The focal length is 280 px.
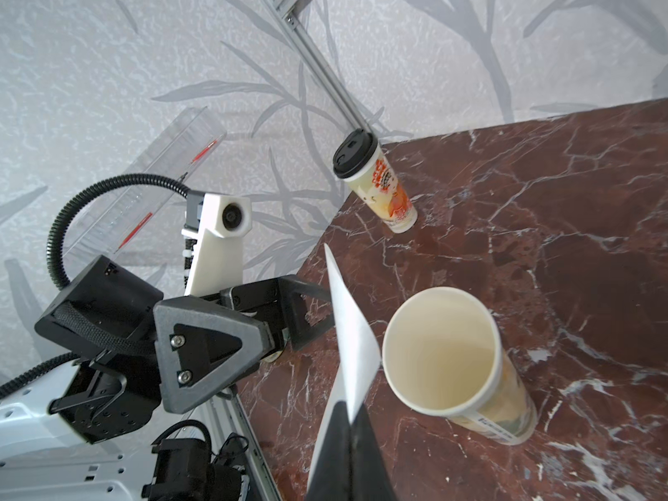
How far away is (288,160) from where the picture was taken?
754mm

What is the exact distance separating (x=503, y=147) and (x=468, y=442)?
450mm

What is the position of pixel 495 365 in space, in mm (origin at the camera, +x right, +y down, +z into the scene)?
(100, 66, 168)

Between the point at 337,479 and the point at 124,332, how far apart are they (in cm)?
24.2

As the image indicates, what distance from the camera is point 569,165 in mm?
392

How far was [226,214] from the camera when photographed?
23.0 cm

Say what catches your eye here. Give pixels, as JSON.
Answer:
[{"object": "open milk tea cup", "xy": [446, 350]}, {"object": "leak-proof paper", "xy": [350, 329]}]

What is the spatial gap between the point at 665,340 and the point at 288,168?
28.48 inches

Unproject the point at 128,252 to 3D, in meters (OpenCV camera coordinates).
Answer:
(-0.411, 0.003, 0.589)

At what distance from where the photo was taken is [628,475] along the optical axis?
21.4 centimetres

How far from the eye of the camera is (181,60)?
1.986 ft

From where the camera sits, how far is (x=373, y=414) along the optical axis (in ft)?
1.276

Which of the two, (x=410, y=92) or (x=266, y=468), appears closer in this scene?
(x=266, y=468)

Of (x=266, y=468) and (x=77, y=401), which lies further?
(x=266, y=468)

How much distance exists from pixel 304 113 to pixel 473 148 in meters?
0.436

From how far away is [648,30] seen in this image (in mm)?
338

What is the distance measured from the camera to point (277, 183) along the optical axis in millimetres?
750

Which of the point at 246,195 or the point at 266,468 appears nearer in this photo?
the point at 266,468
